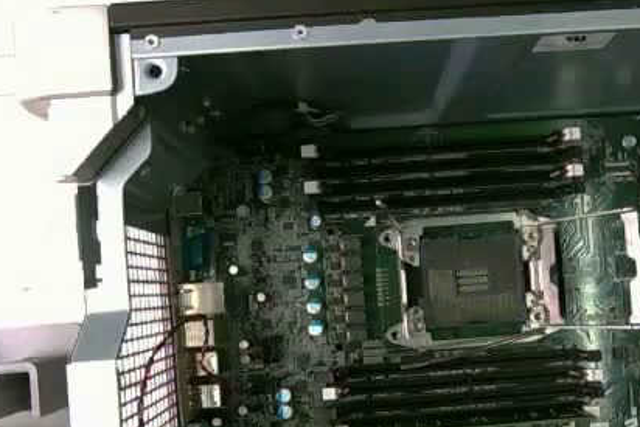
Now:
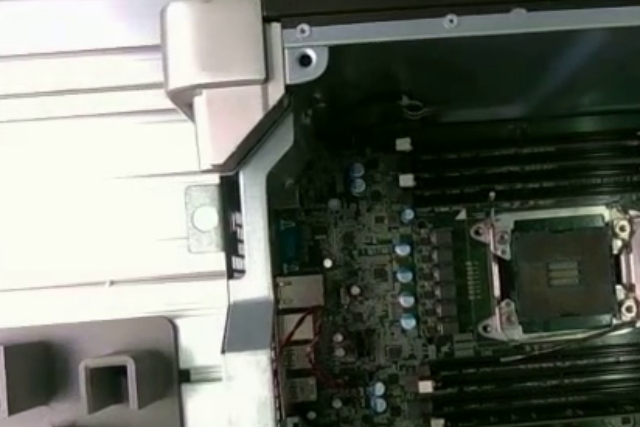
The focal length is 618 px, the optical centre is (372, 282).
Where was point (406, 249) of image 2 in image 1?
[312, 256]
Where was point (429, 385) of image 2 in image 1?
[332, 392]
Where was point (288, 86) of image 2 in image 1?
[137, 97]
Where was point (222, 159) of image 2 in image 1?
[73, 170]
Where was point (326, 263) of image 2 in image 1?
[232, 270]
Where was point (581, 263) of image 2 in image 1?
[491, 270]
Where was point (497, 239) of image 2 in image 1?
[406, 246]
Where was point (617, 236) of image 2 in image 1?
[526, 243]
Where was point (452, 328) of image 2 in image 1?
[361, 335]
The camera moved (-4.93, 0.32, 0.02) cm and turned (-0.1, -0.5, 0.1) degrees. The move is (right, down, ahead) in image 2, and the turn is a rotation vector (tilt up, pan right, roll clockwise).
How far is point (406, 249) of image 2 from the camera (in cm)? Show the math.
Same point in image 1: (312, 256)
Lens distortion: small
Without the rotation = (312, 256) rotated by (0.1, 0.5, -0.1) degrees = (317, 255)
Disparity in x = 317 - 406 = -89 px
Pixels from centre = 317 - 372 = -55 px
Depth = (focal length * move right - pixels from centre * move ahead) / disparity = (618 * (-4.93) - (-55) * 0.02) / (-89) = (-3046.74 - (-1.1)) / (-89) = -3045.64 / (-89) = 34.2 cm
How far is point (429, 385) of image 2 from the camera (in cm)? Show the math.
Same point in image 1: (332, 392)
Lens distortion: small
Without the rotation = (332, 392) rotated by (0.1, 0.5, -0.1) degrees = (338, 391)
Disparity in x = 338 - 429 = -91 px
Pixels from centre = 338 - 372 = -34 px
Depth = (focal length * move right - pixels from centre * move ahead) / disparity = (618 * (-4.93) - (-34) * 0.02) / (-91) = (-3046.74 - (-0.68)) / (-91) = -3046.06 / (-91) = 33.5 cm
